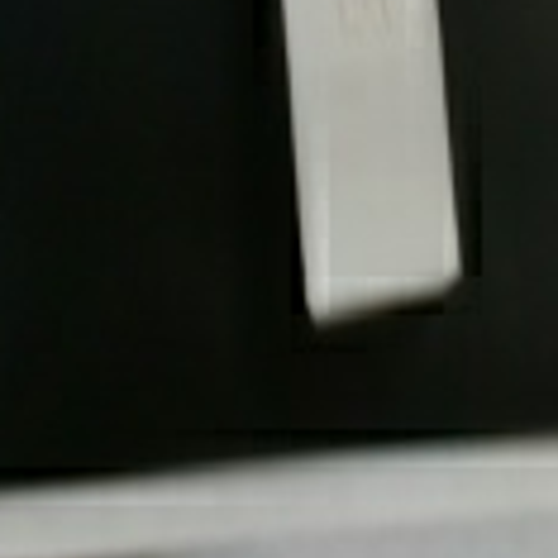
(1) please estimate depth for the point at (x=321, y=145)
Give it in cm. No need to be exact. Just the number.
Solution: 15
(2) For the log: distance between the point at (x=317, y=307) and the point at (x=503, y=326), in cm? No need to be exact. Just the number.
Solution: 5
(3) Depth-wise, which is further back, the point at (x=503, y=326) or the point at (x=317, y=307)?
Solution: point at (x=503, y=326)
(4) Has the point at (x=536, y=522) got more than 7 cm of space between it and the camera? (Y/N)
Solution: Y
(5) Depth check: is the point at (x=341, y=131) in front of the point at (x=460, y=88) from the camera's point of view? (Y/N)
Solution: Y
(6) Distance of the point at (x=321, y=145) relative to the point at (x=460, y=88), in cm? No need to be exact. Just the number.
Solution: 5
